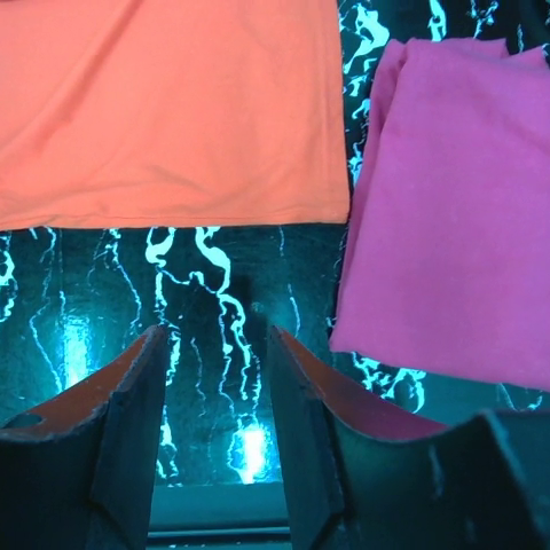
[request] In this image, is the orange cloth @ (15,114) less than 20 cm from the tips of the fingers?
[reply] no
